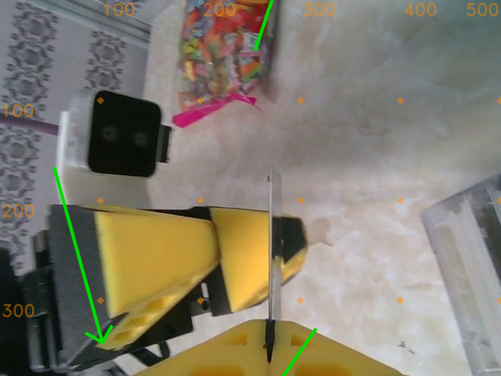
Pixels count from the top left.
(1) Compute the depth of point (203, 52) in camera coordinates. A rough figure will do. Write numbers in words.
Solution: Fifty centimetres.
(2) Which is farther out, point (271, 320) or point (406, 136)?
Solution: Point (406, 136).
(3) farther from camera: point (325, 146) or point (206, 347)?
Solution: Point (325, 146).
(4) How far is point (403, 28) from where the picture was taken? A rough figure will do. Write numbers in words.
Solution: Thirty-one centimetres.
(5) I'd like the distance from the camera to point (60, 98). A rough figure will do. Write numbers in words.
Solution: Seventy-six centimetres.
